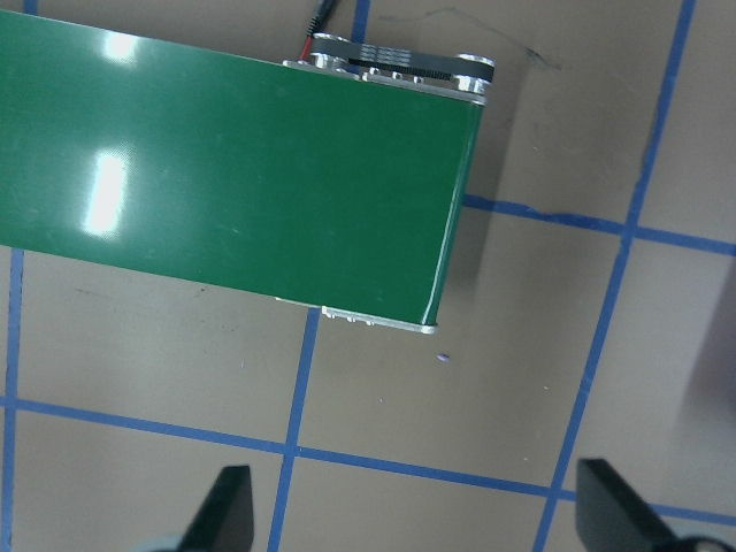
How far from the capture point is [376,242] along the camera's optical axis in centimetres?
35.6

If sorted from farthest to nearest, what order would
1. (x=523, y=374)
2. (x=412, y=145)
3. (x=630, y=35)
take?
1. (x=523, y=374)
2. (x=630, y=35)
3. (x=412, y=145)

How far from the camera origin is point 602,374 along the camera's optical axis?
454mm

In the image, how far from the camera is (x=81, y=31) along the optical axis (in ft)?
1.093

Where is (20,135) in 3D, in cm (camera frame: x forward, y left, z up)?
(34.3, 22.8, 9.1)

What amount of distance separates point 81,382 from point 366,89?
13.50 inches

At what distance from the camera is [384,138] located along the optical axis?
34.4cm

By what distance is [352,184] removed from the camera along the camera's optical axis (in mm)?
349

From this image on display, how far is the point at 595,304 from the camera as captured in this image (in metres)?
0.441

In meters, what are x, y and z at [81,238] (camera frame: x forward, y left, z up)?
(0.354, 0.194, 0.024)

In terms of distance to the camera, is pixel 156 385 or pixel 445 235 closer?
pixel 445 235

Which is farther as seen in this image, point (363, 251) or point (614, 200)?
point (614, 200)

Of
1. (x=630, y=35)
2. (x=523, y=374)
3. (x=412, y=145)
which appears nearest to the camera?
(x=412, y=145)

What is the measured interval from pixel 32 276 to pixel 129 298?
8.0 cm

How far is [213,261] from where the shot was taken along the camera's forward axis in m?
0.356

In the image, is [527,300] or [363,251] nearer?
[363,251]

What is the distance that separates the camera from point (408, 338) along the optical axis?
1.464 feet

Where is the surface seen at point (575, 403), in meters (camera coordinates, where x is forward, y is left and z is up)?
(0.459, -0.175, -0.110)

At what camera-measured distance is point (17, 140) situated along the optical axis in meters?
0.344

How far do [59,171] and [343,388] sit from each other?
0.266 m

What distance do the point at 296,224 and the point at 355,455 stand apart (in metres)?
0.227

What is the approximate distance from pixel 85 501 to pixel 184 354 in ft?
0.567

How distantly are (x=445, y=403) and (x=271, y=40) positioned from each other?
32.3 cm
